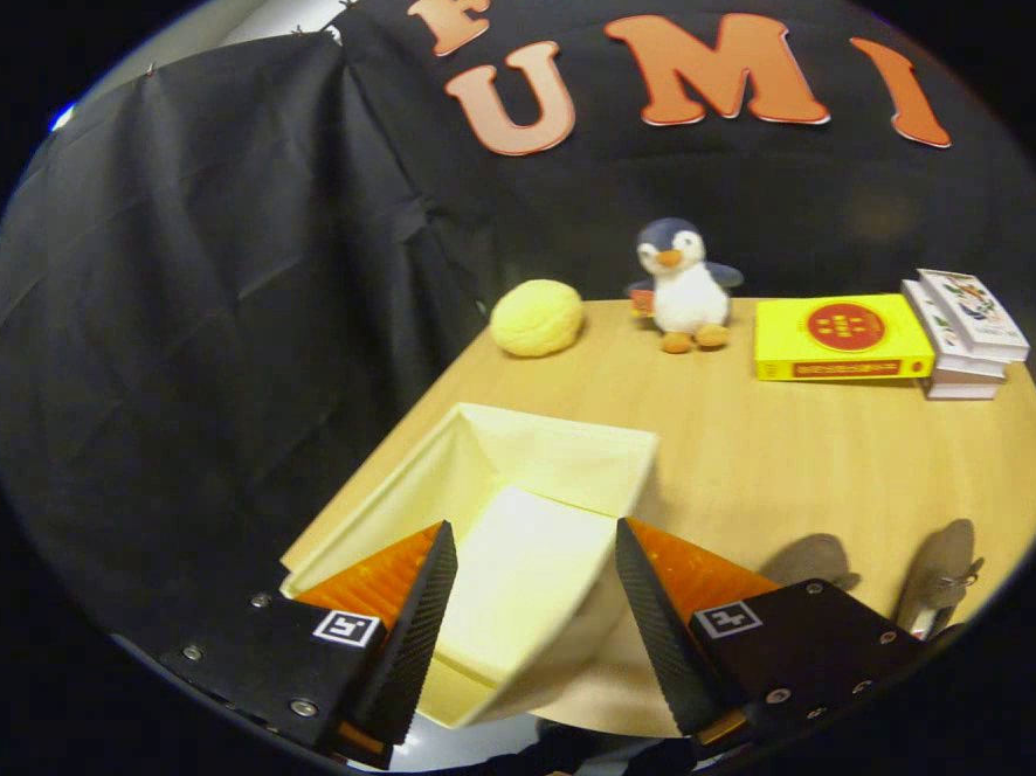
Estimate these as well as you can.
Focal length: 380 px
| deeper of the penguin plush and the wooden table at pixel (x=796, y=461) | the penguin plush |
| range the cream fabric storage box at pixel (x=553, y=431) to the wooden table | 283 millimeters |
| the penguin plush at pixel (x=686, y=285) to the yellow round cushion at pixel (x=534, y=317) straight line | 247 millimeters |
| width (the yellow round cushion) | 160 millimeters |
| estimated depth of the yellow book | 382 millimeters |
